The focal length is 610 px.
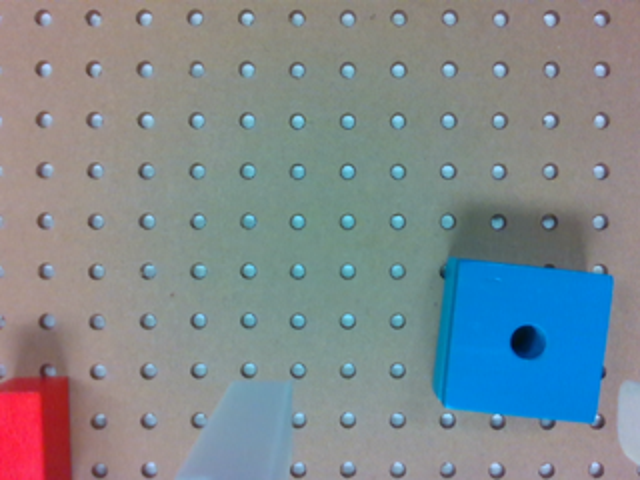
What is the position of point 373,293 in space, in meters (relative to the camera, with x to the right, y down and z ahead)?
(0.026, 0.028, 0.313)

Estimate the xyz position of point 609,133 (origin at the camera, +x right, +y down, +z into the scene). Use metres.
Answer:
(0.144, -0.053, 0.311)

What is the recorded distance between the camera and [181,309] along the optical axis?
31.4 centimetres

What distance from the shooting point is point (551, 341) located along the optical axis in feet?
0.93

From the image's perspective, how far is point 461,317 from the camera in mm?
283

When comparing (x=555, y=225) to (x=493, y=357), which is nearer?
(x=493, y=357)

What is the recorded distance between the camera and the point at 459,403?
28.4cm

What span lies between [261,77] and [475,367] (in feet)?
0.57

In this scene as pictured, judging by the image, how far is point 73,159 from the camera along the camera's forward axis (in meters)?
0.31

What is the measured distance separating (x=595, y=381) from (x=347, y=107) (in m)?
0.18

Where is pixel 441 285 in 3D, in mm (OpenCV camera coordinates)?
(61, 24, 313)

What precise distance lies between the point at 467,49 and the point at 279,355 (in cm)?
18.1

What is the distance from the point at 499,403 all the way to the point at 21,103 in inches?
10.84

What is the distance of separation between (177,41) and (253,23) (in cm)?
3.9

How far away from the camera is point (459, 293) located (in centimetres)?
28.3

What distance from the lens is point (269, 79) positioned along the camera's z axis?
31.0cm

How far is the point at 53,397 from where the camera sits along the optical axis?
0.30 meters

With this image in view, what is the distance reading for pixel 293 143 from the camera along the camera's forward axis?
1.020ft

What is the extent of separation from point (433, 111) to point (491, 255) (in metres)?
0.08

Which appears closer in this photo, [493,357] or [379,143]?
[493,357]
